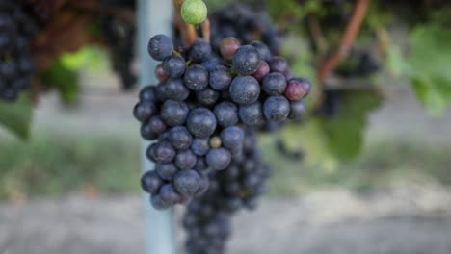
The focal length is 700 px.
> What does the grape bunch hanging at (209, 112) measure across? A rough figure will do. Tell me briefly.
About 0.08 m, judging by the image.
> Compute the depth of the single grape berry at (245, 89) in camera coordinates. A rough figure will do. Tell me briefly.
The depth is 0.32 m.
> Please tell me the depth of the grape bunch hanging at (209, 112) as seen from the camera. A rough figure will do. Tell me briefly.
I'd estimate 0.33 m.
